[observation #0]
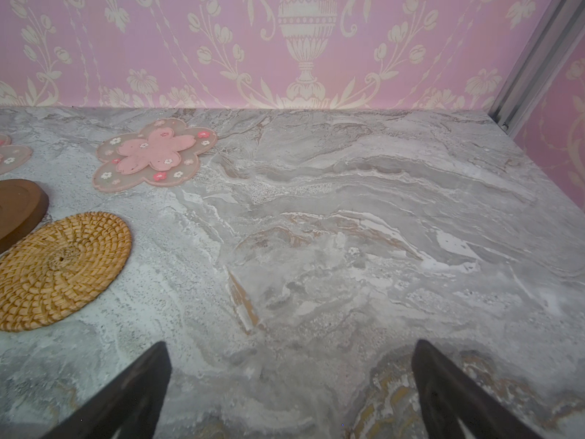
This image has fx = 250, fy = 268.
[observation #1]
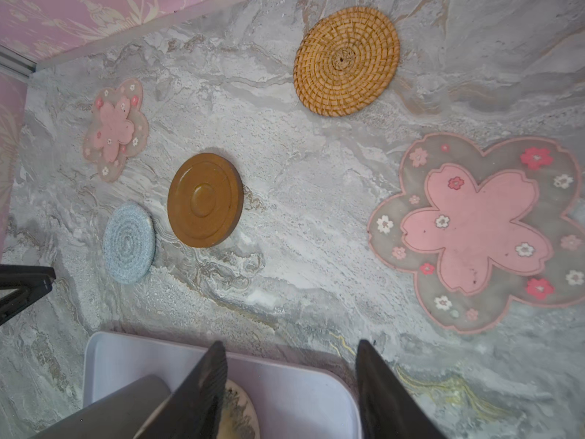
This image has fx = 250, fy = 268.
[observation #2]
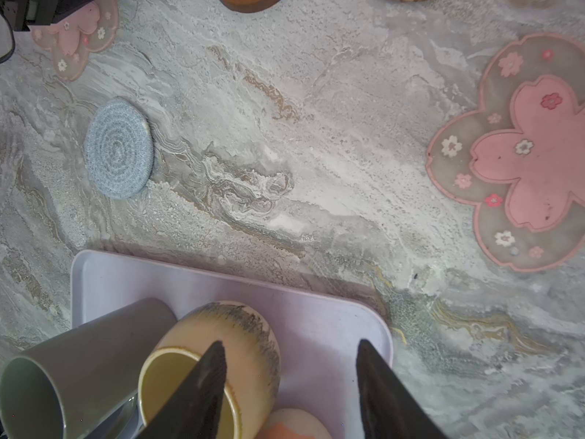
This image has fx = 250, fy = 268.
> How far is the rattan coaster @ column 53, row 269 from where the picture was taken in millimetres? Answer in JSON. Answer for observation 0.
{"result_mm": 204}
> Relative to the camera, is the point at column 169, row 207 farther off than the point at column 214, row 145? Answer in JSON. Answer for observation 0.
{"result": false}
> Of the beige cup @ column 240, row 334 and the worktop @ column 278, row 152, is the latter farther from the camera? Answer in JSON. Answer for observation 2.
{"result": true}
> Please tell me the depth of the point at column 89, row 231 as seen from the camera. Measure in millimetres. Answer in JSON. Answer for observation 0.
{"result_mm": 229}
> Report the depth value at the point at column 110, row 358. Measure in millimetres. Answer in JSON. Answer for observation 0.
{"result_mm": 165}
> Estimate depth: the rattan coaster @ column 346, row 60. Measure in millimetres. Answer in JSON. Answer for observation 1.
{"result_mm": 248}
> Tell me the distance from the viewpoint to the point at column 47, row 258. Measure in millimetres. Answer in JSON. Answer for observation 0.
{"result_mm": 210}
